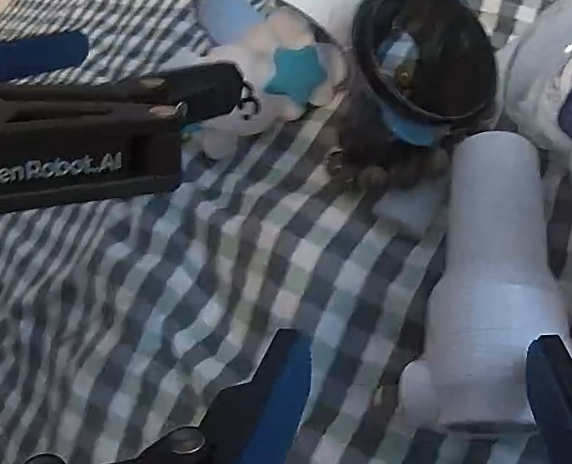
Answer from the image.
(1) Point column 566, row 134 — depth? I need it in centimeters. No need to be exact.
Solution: Its depth is about 14 cm.
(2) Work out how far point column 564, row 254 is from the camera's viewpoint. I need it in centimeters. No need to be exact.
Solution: Roughly 16 cm.
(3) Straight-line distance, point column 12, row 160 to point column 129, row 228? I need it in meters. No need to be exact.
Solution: Looks like 0.12 m.
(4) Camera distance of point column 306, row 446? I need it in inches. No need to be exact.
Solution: It's roughly 7 in from the lens.
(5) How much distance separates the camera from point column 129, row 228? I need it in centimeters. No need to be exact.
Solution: Maybe 23 cm.
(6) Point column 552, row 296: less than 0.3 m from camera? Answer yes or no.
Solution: yes
